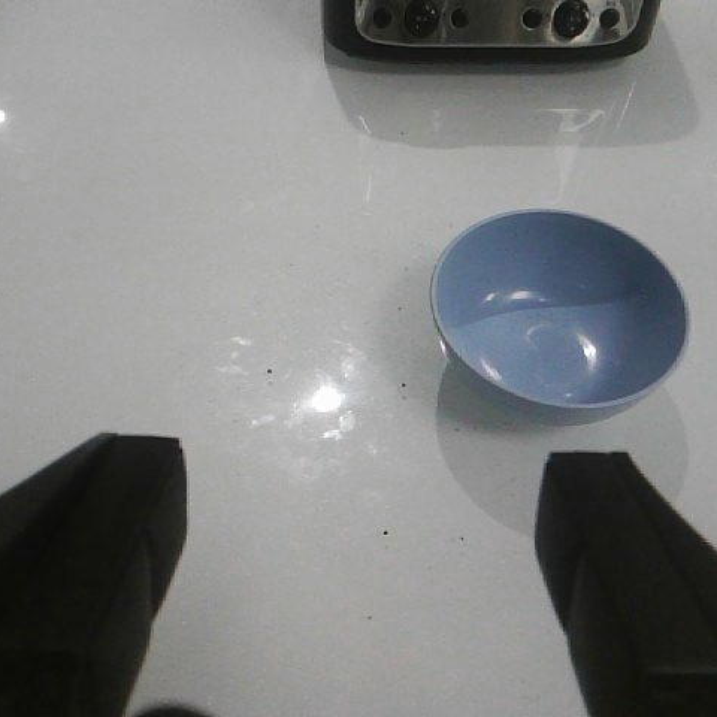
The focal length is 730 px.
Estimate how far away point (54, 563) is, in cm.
8.3
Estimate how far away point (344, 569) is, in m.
0.36
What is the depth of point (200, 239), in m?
0.49
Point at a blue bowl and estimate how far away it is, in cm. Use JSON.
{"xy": [559, 306], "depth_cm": 45.0}
